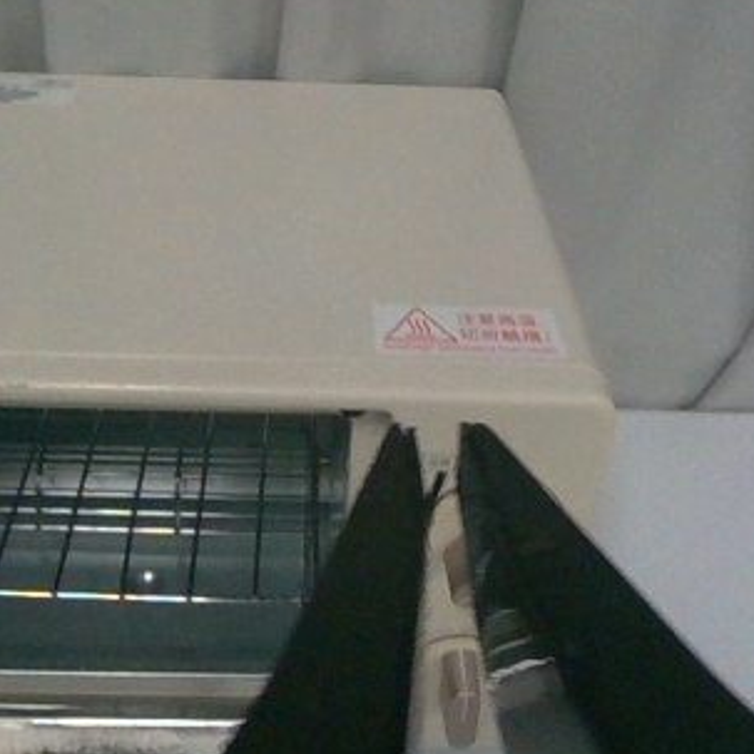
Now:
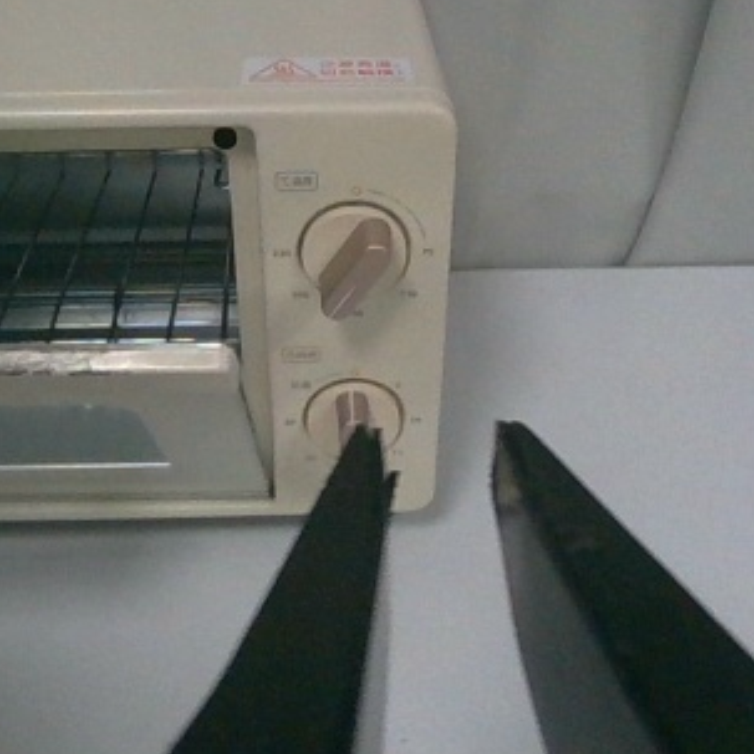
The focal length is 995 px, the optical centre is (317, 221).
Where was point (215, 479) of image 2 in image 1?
hidden
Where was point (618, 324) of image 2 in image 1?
[693, 486]
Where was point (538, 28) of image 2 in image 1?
[639, 188]
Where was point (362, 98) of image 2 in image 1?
[516, 384]
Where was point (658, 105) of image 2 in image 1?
out of view
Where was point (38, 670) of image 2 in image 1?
out of view
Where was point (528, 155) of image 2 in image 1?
[611, 306]
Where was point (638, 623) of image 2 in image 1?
on the gripper
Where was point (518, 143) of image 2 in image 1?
[602, 294]
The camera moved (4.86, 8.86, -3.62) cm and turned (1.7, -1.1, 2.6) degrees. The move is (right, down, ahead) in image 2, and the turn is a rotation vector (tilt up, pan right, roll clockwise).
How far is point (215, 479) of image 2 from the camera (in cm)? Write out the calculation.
Same point in image 1: hidden, so can't triangulate
Depth by eye ≈ 38.4 cm
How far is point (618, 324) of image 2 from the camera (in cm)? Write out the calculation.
Same point in image 1: (693, 486)
Lens distortion: small
With the camera's turn undone = (693, 486) rotated by (-1.7, 1.1, -2.6) degrees = (731, 502)
Disparity in y = 502 − 324 = 178 px
Pixels from centre = 502 − 221 = 281 px
Depth = (focal length × move down − pixels from centre × move ahead) / disparity = (995 × 8.86 − 281 × (-3.62)) / 178 = (8815.7 − (-1017.22)) / 178 = 9832.92 / 178 = 55.2 cm
